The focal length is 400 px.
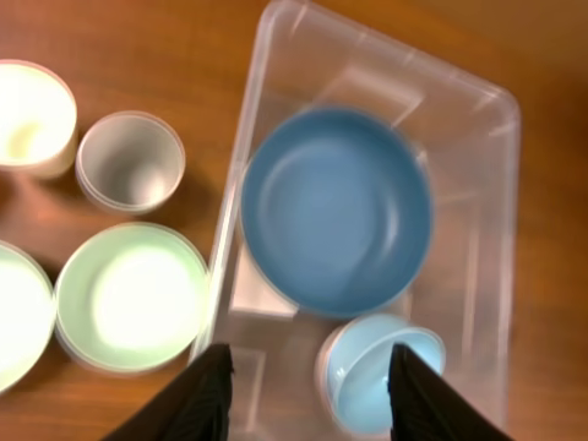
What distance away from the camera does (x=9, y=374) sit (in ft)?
1.084

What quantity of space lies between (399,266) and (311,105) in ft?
0.675

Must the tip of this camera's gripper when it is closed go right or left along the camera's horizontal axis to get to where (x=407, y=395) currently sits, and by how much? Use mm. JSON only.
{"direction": "right", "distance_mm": 18}

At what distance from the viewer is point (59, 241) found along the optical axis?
36.4cm

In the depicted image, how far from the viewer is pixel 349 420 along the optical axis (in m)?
0.389

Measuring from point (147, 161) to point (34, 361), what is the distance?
19.2 centimetres

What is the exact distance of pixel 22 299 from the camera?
0.347 metres

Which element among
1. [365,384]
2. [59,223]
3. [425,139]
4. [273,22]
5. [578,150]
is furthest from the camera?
[578,150]

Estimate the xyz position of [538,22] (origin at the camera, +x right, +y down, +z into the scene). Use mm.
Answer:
(351, -284, 550)

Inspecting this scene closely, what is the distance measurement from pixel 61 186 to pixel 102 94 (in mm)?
99

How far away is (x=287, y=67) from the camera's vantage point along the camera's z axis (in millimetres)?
397

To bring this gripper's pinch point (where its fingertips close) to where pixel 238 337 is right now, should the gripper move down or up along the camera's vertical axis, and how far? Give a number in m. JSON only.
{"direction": "down", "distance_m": 0.083}

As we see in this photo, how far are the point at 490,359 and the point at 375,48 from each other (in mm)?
310

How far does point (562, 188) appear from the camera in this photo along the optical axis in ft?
1.952

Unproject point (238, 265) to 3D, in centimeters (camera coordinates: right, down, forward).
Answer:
(-5.6, 4.6, 41.1)

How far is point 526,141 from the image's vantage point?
583mm

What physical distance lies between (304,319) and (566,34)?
56.0 centimetres

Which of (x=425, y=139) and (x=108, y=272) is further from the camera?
(x=425, y=139)

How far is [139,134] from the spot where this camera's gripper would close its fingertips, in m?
0.301

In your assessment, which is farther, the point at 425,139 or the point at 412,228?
the point at 425,139

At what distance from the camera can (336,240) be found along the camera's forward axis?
1.471 feet

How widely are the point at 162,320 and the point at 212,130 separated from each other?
19.9 centimetres

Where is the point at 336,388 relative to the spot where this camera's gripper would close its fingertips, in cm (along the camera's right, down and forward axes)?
(3.9, 13.4, 29.8)

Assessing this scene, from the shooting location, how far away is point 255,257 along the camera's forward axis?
37.7 cm

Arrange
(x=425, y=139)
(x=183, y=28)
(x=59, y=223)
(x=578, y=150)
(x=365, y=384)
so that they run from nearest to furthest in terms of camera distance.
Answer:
(x=59, y=223), (x=365, y=384), (x=183, y=28), (x=425, y=139), (x=578, y=150)

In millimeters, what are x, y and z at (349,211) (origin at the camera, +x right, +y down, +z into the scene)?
(65, -10, 458)

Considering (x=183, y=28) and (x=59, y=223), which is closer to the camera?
(x=59, y=223)
